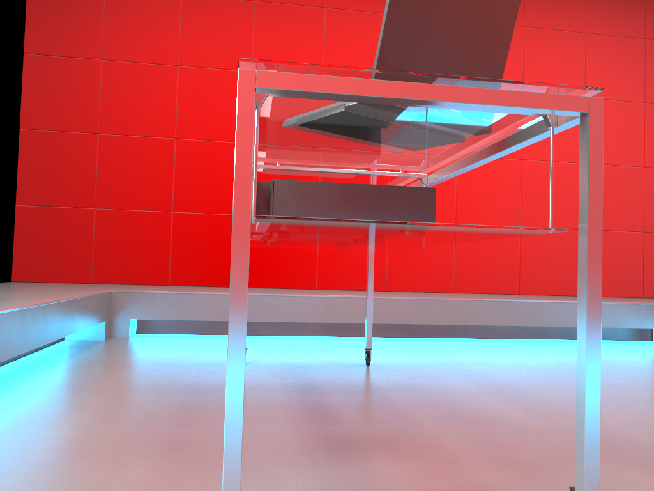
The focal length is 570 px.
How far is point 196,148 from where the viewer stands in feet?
12.7

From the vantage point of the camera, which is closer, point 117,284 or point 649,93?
point 117,284

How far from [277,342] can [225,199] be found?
1.27m

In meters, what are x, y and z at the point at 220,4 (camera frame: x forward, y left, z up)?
(3.92, 0.74, 1.66)

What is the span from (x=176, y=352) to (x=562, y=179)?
312 cm

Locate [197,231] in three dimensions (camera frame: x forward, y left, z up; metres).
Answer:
(3.85, 0.88, 0.09)

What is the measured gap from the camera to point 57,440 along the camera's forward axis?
1265mm

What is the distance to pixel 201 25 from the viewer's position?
3.90 meters

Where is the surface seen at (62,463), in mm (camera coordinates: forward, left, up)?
(1126, 525, -433)

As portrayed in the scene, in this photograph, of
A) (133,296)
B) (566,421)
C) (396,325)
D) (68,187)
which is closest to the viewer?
(566,421)

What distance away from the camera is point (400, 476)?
111 cm

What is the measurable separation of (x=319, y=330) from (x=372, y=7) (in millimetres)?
2363

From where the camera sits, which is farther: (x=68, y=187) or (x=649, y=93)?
(x=649, y=93)

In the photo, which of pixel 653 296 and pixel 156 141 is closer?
pixel 156 141

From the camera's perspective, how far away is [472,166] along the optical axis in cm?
132

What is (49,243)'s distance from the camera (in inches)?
146

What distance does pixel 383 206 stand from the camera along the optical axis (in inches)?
44.4

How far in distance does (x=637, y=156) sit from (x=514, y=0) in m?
3.79

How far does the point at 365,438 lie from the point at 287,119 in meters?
0.77

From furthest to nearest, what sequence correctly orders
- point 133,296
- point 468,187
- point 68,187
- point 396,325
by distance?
point 468,187
point 68,187
point 396,325
point 133,296

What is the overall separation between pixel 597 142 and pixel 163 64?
353 centimetres

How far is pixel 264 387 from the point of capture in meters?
1.89

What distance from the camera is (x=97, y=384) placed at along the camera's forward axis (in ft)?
6.08
